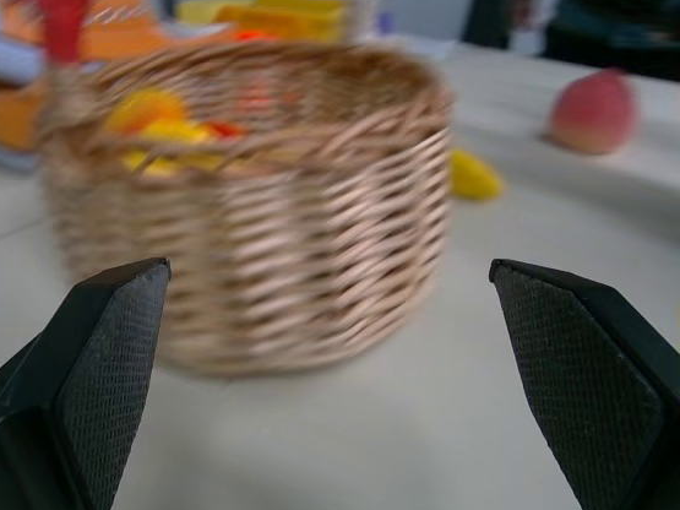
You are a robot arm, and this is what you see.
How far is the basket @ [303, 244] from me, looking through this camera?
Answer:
17.8 cm
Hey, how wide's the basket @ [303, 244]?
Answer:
16.9 cm
